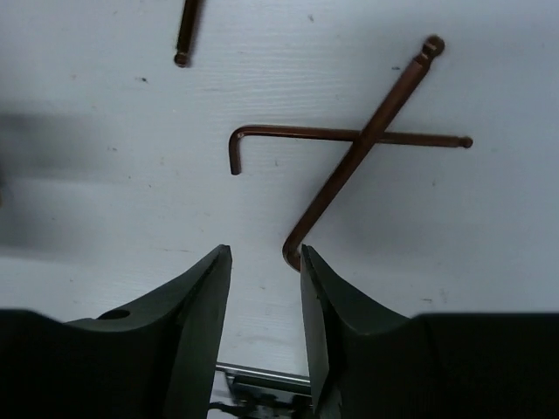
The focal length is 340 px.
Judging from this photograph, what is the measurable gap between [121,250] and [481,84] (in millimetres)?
298

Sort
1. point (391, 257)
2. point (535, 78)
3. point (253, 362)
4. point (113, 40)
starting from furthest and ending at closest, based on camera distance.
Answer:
point (253, 362)
point (391, 257)
point (113, 40)
point (535, 78)

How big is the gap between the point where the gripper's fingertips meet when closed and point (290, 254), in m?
0.12

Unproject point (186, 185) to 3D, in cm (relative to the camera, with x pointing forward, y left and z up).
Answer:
(25.2, 6.9, 2.2)

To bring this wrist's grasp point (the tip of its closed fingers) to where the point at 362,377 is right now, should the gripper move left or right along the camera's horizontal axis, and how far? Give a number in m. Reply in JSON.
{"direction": "right", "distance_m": 0.020}

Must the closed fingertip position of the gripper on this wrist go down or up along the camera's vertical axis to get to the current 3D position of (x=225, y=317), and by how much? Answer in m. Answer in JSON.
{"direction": "down", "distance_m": 0.082}

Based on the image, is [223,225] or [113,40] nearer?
[113,40]

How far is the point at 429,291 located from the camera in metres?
0.26

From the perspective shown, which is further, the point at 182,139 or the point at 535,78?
the point at 182,139

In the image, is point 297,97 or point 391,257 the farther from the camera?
point 391,257

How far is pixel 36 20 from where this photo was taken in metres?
0.21

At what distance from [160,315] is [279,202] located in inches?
6.82

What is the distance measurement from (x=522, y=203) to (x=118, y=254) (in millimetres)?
316

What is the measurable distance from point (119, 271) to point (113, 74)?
0.609ft

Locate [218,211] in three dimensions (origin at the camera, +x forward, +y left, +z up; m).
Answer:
(0.258, 0.046, 0.002)

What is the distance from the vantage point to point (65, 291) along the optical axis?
0.36 metres

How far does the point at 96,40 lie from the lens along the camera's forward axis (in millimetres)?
206

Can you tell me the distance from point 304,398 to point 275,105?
30.8cm

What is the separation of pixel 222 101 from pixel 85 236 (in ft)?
0.63

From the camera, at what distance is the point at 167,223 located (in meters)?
0.28

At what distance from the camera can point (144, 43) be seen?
0.658 feet

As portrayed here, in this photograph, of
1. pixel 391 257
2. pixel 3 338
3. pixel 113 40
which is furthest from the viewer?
pixel 391 257

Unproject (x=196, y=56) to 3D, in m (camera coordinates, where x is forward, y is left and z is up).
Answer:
(0.199, 0.049, 0.093)

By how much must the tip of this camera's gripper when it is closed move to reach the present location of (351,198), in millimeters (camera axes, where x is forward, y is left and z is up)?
(80, -54, 27)

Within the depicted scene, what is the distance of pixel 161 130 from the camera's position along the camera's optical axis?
0.23m

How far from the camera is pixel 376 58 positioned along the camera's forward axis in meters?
0.18

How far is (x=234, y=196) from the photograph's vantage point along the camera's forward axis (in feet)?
0.81
